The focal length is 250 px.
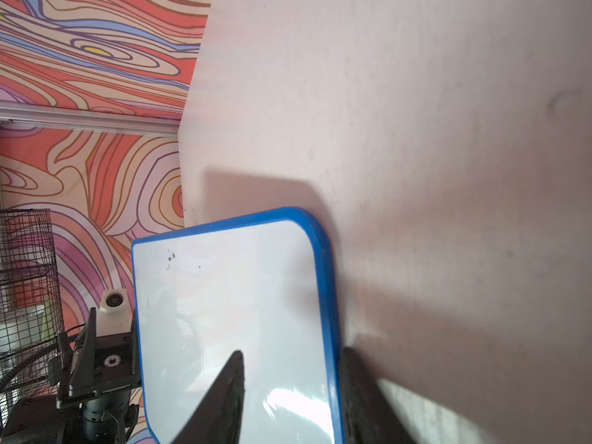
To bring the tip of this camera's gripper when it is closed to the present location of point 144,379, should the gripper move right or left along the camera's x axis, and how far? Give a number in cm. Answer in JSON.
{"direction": "left", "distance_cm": 17.8}

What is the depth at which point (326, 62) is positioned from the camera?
0.315 ft

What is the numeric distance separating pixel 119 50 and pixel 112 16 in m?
0.070

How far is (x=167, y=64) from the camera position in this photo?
0.411 m

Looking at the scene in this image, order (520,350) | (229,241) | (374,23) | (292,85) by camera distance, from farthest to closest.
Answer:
(229,241) → (292,85) → (374,23) → (520,350)

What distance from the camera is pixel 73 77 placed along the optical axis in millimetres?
435

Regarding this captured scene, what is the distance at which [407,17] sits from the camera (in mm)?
66

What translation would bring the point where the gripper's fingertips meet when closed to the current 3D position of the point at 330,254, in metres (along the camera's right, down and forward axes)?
(0.015, -0.037, 0.013)

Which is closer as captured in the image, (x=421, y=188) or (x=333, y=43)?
(x=421, y=188)

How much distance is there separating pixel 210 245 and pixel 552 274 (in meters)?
0.166

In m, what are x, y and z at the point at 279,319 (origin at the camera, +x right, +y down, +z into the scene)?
(-0.009, 0.048, 0.131)

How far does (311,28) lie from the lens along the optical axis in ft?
0.337

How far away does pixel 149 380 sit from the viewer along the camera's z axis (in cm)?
27.4

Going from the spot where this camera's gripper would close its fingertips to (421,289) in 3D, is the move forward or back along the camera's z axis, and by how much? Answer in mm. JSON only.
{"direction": "back", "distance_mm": 25}

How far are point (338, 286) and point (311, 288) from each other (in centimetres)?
1.4

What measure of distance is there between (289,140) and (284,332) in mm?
92

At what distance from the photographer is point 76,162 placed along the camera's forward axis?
601 mm

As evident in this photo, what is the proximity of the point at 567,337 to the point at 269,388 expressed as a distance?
134 millimetres

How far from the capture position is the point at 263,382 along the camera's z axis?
0.145 metres

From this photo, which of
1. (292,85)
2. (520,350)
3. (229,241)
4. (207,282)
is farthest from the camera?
(207,282)

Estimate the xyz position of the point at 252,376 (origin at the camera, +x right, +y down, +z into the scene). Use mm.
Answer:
(-26, 88, 152)

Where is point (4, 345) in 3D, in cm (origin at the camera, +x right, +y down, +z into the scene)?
(-58.9, 23.4, 49.6)

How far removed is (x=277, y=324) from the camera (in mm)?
133

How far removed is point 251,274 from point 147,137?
69.0cm

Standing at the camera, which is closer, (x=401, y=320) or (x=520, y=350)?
(x=520, y=350)

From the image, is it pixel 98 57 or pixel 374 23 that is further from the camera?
pixel 98 57

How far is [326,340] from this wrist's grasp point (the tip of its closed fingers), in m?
0.018
